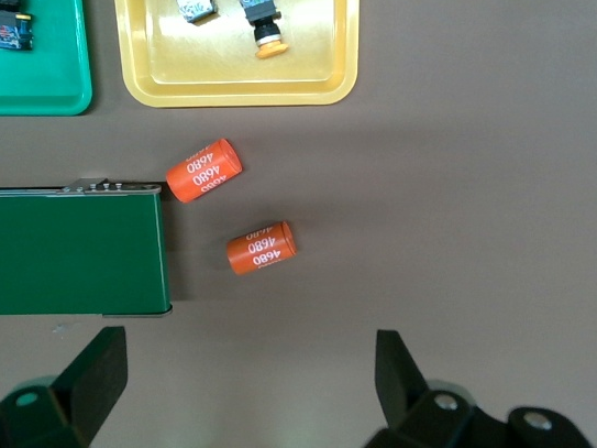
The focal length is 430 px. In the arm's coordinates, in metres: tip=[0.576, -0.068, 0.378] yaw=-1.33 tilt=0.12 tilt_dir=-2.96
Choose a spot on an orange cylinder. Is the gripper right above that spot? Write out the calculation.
Orange cylinder: pixel (216, 164)
Where the gripper would land: (273, 163)
Gap right in the image ≈ -0.066 m
Gap up in the image ≈ 0.006 m
Image right, in the arm's axes = (cos(yaw), sin(yaw)) = (cos(-1.33), sin(-1.33)) = (0.238, -0.971)
Image up, in the arm's axes = (-sin(yaw), cos(yaw)) = (0.971, 0.238)
Move = gap right * image right + gap up * image up = -0.066 * (0.238, -0.971) + 0.006 * (0.971, 0.238) = (-0.010, 0.066) m
New position = tip + move = (0.576, -0.068) + (-0.010, 0.066) = (0.566, -0.002) m
Distance to move = sqrt((-0.010)^2 + 0.066^2) = 0.067 m
Lined up (within 0.02 m)? 0.067 >= 0.02, so no
